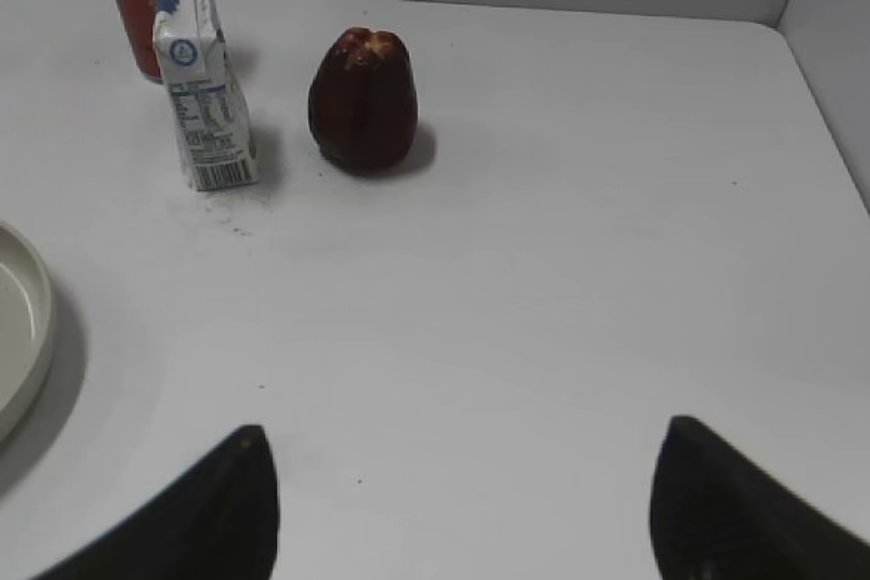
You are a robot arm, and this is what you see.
**Question:** For alignment with the plate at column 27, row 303, would you move the gripper left or right?
**Answer:** Left

**Question:** Along the approach vector, what's the offset from the TCP to the plate?
**Answer:** 0.258 metres

